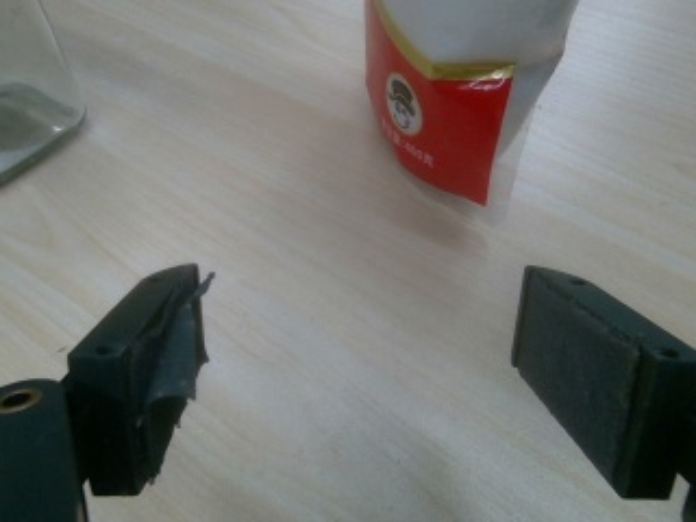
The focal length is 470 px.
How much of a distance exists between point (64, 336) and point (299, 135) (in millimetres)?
129

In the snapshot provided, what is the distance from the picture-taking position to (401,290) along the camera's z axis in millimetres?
170

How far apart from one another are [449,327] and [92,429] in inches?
4.78

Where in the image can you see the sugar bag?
[464, 88]

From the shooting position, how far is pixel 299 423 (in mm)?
140

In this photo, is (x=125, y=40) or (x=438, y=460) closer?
(x=438, y=460)

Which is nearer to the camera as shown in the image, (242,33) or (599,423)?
(599,423)

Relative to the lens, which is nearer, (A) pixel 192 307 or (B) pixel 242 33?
(A) pixel 192 307

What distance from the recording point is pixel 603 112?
9.45 inches

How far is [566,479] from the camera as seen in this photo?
0.136 metres

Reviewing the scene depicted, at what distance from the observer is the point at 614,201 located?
20.4 cm

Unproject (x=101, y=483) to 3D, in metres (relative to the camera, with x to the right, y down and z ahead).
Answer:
(-0.035, 0.032, 0.065)

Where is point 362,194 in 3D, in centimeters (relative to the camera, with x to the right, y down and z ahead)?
(0.5, -2.8, 19.7)

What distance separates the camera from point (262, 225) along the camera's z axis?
0.607 feet

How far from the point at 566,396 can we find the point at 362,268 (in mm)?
98

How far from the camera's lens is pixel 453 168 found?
0.174 metres

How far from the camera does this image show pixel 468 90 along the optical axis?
0.147m

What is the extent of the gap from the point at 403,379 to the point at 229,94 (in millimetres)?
167
